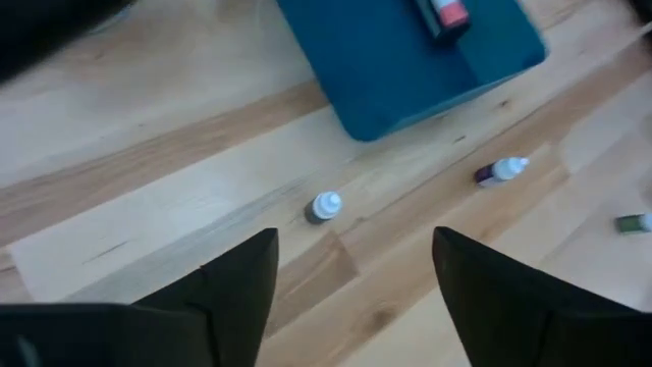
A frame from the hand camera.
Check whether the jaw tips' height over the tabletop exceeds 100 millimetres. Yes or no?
Yes

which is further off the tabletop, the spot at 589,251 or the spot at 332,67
The spot at 332,67 is higher.

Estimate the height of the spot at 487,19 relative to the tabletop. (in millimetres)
Its height is 40 millimetres.

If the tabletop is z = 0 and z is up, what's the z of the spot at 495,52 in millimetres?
Its height is 30 millimetres.

